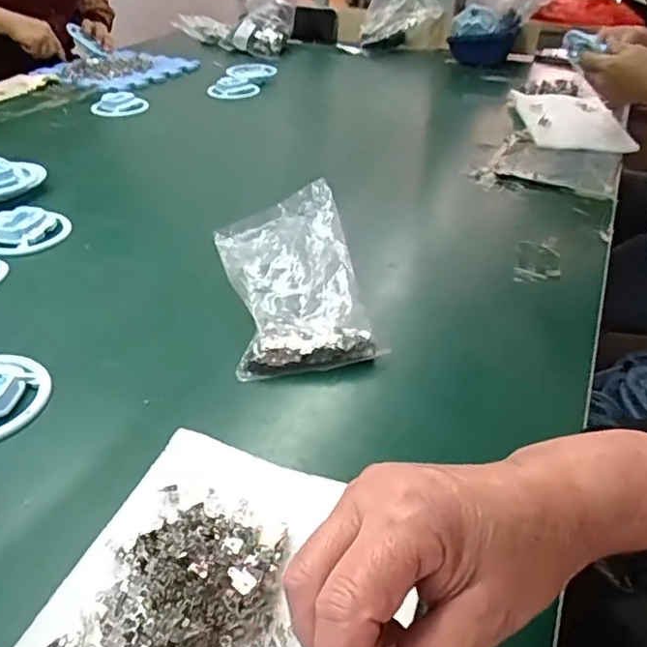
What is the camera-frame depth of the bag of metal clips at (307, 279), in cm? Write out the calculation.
Opposite edges: (290, 195), (342, 368)
True size parallel to the image plane ≈ 16.8 cm
Size in pixels = √((342 − 290)² + (368 − 195)²) = 181 px
Focal length ≈ 580 px
Depth = focal length × true size / size in pixels = 580 × 16.8 / 181 = 53.8 cm
